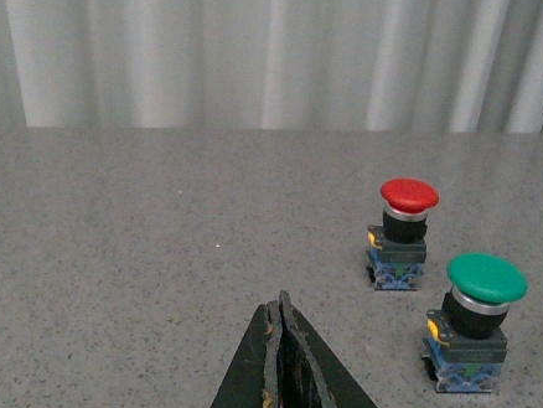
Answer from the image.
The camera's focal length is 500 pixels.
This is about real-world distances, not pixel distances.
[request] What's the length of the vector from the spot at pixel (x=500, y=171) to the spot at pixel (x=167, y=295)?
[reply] 42.0 cm
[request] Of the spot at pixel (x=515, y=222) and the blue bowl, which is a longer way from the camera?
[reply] can't see any blue bowl
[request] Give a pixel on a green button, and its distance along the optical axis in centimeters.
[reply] (x=474, y=320), 26.8 cm
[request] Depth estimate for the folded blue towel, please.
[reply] not visible
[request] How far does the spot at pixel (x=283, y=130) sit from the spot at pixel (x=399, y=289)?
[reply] 35.2 cm
